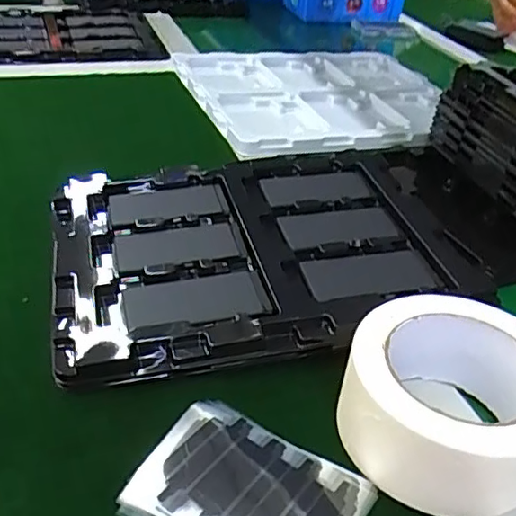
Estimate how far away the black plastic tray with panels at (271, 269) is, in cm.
44.2
